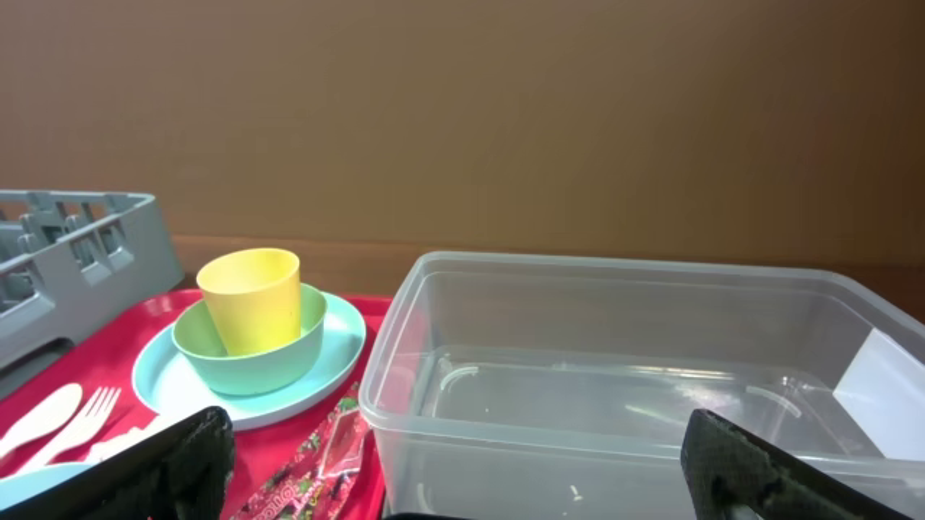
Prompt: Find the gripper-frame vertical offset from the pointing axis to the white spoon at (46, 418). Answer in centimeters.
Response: down by 17.1 centimetres

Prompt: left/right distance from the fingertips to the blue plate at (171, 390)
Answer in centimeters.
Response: left by 22.5 centimetres

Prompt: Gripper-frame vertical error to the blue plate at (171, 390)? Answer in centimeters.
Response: down by 17.3 centimetres

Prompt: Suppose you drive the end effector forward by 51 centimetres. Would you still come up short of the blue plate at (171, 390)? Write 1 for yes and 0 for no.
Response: 0

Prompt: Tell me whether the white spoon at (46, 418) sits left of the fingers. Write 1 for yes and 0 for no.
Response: 1

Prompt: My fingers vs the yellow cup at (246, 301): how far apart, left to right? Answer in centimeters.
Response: left by 15.3 centimetres

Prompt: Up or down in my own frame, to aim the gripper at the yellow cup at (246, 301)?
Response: down

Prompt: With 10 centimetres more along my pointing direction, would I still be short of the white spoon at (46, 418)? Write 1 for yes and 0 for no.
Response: 1

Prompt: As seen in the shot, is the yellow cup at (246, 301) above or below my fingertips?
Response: above

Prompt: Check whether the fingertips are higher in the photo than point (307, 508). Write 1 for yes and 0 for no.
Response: 1

